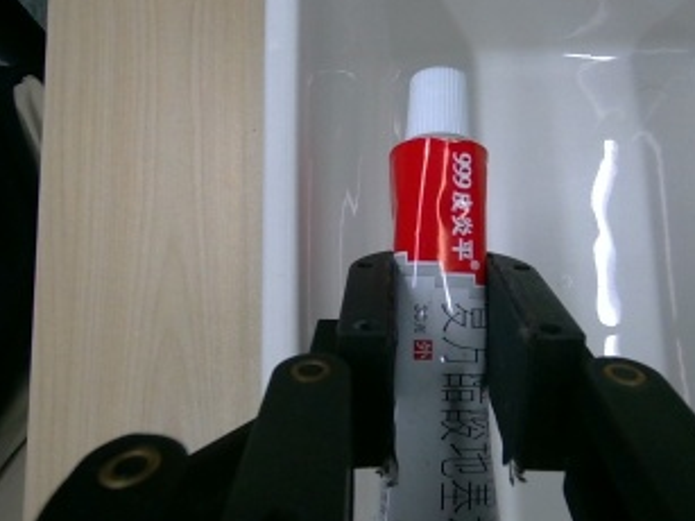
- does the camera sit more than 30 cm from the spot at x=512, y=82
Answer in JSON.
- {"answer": false}
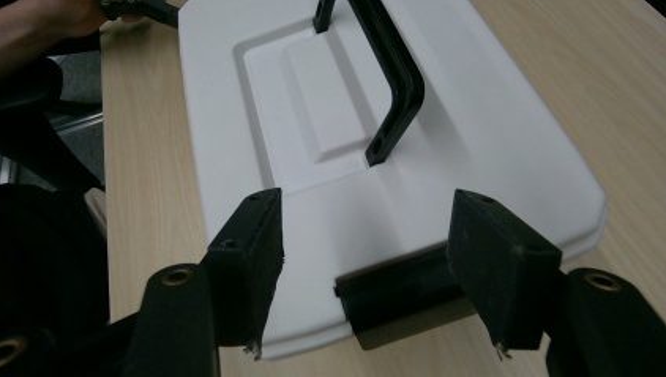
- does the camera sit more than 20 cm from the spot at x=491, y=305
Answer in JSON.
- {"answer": false}
